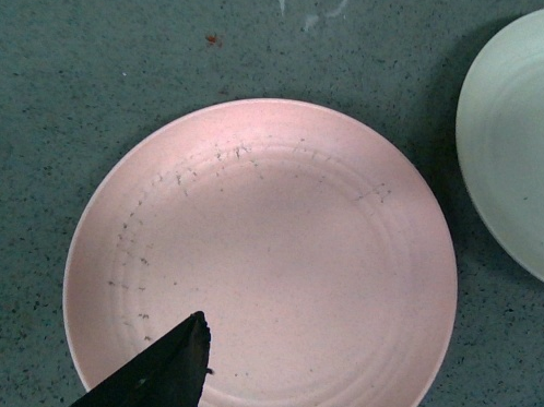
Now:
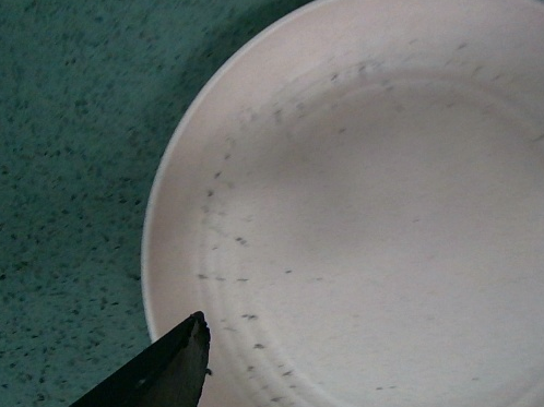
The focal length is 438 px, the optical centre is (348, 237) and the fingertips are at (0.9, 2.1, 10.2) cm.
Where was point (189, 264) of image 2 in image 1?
[103, 273]
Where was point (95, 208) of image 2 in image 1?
[45, 237]
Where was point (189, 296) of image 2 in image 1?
[99, 296]
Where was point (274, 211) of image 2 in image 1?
[170, 241]
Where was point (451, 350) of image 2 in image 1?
[293, 347]
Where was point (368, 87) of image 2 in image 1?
[241, 163]
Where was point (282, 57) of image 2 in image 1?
[182, 141]
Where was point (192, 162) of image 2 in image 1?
[114, 203]
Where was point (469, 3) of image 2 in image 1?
[303, 115]
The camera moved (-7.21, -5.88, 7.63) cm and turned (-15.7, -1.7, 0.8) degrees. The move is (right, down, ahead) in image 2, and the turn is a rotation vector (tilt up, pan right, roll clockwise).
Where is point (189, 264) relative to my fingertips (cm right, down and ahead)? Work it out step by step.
Match in image 1: (103, 273)
Lens distortion: small
Without the rotation = (103, 273) rotated by (15.7, 1.7, -0.8) degrees = (116, 156)
Disparity in y = 156 - 264 = -108 px
Pixels from centre = 156 - 237 = -81 px
Depth = (focal length * move down - pixels from centre * move ahead) / disparity = (438 * (-5.88) - (-81) * 7.63) / (-108) = (-2575.44 - (-618.03)) / (-108) = -1957.41 / (-108) = 18.1 cm
Right of the camera = (x - centre x) * depth / focal length = (189 - 348) * 18.1 / 438 = -6.6 cm
Down from the camera = (y - centre y) * depth / focal length = (264 - 237) * 18.1 / 438 = 1.1 cm
Offset = (right, down, depth) - fingertips = (-6.6, 1.1, 18.1) - (0.9, 2.1, 10.2) = (-7.5, -1.0, 7.9) cm
Would closing now pinch that exact spot? no
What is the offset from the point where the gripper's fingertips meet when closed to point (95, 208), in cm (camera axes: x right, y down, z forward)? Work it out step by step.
Match in image 1: (45, 237)
Lens distortion: small
Without the rotation = (45, 237) rotated by (15.7, 1.7, -0.8) degrees = (52, 119)
Disparity in y = 119 - 208 = -89 px
Pixels from centre = 119 - 237 = -118 px
Depth = (focal length * move down - pixels from centre * move ahead) / disparity = (438 * (-5.88) - (-118) * 7.63) / (-89) = (-2575.44 - (-900.34)) / (-89) = -1675.1 / (-89) = 18.8 cm
Right of the camera = (x - centre x) * depth / focal length = (95 - 348) * 18.8 / 438 = -10.9 cm
Down from the camera = (y - centre y) * depth / focal length = (208 - 237) * 18.8 / 438 = -1.2 cm
Offset = (right, down, depth) - fingertips = (-10.9, -1.2, 18.8) - (0.9, 2.1, 10.2) = (-11.8, -3.3, 8.6) cm
Would closing now pinch that exact spot? no
